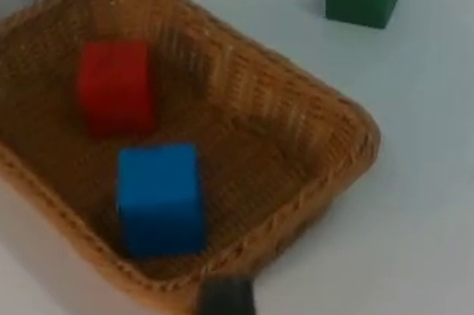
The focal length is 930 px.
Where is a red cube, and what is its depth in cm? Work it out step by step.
Location: (115, 99)
Opposite edges: (112, 41), (118, 133)
Span in pixels = √((118 − 112)² + (133 − 41)²) = 92 px
Physical span ≈ 6.6 cm
Distance = focal length × physical span ÷ span in pixels = 930 × 6.6 ÷ 92 = 66.7 cm
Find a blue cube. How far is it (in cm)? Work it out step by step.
Location: (159, 193)
Opposite edges: (153, 148), (165, 255)
Span in pixels = √((165 − 153)² + (255 − 148)²) = 108 px
Physical span ≈ 6.6 cm
Distance = focal length × physical span ÷ span in pixels = 930 × 6.6 ÷ 108 = 56.8 cm
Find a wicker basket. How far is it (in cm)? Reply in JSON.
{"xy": [280, 141], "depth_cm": 63.9}
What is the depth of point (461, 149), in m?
0.643
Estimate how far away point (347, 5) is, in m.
0.735
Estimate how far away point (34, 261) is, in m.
0.602
